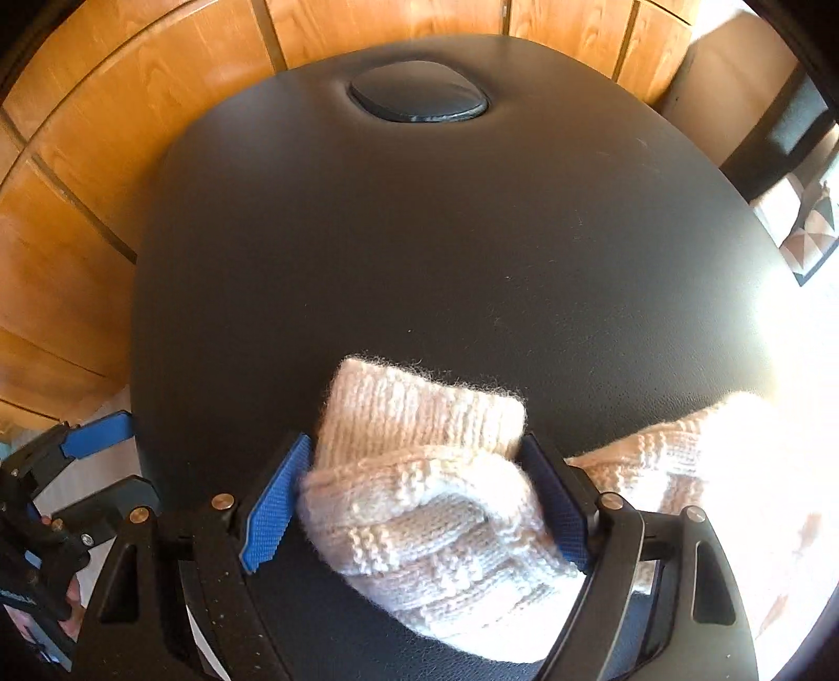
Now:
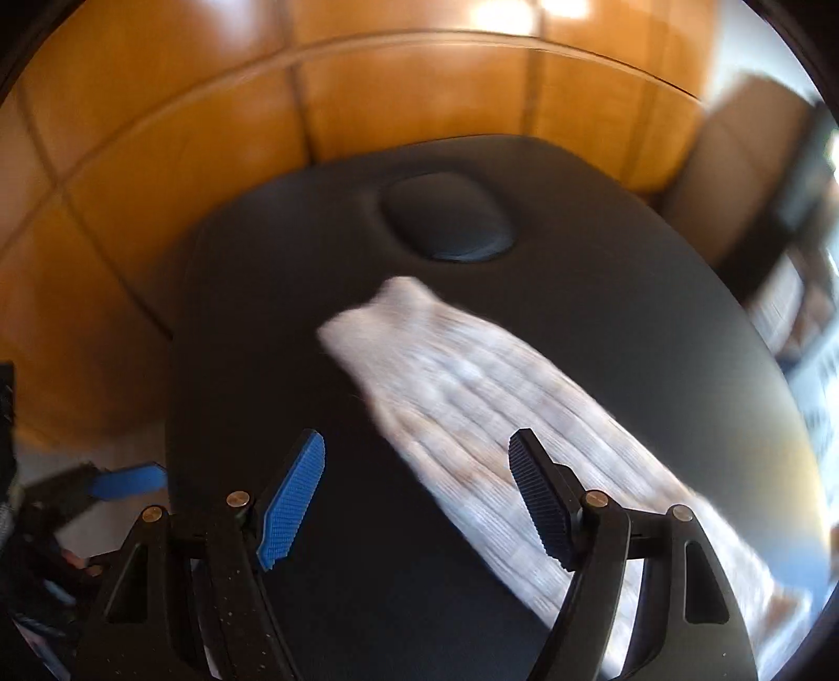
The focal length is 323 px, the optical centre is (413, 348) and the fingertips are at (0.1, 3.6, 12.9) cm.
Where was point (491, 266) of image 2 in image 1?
[465, 125]
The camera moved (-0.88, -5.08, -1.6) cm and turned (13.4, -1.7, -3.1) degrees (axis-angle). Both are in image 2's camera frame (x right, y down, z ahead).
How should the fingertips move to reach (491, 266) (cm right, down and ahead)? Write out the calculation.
Match in image 1: (465, 125)
Lens distortion: too large to triangulate
Depth by eye ≈ 24.8 cm
Right of the camera ≈ 6.3 cm
Down from the camera ≈ -6.6 cm
Offset = (right, down, depth) - fingertips = (6.3, -6.6, 24.8) - (0.1, 3.6, 12.9) = (6.2, -10.2, 11.9) cm
Would closing now pinch that exact spot? no
